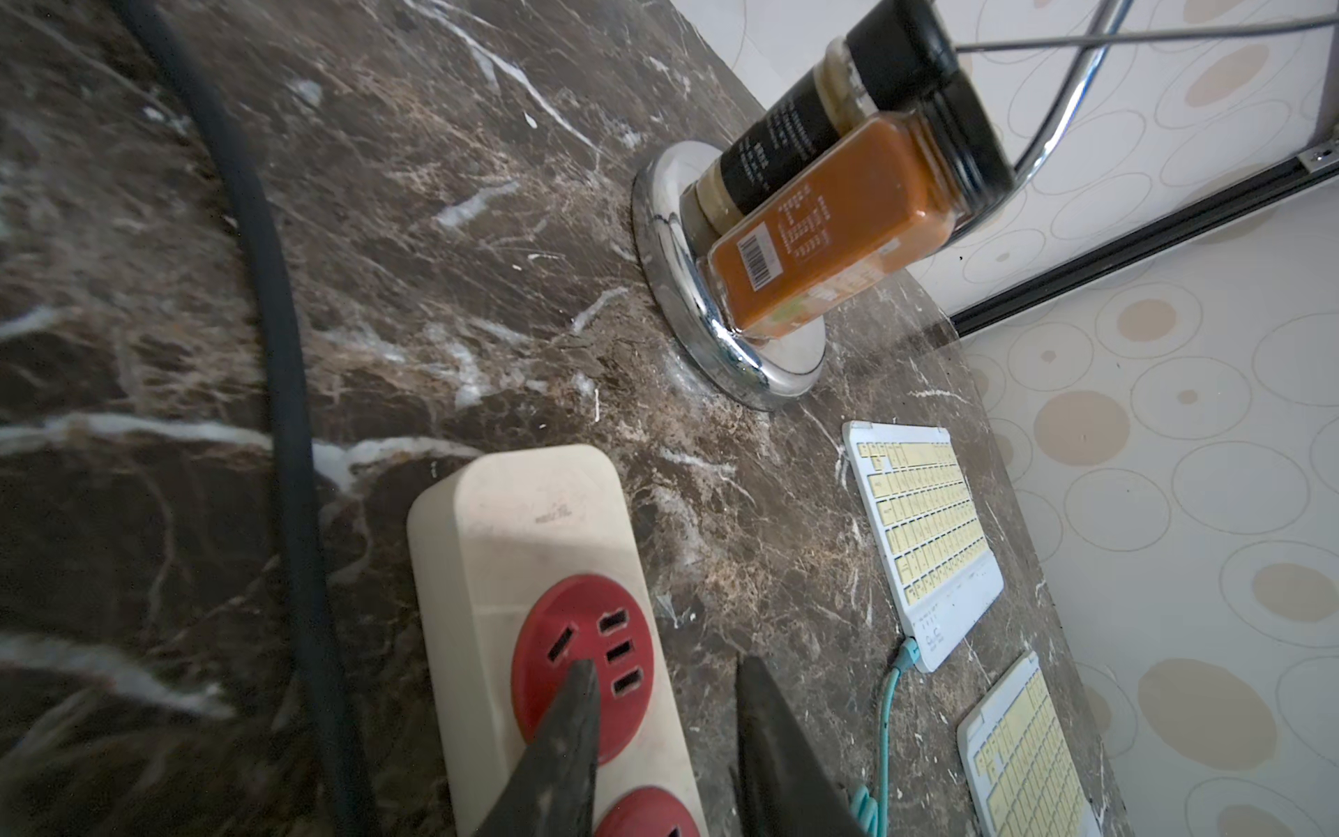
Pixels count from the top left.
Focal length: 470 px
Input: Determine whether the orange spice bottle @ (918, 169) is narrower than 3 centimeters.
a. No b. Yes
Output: a. No
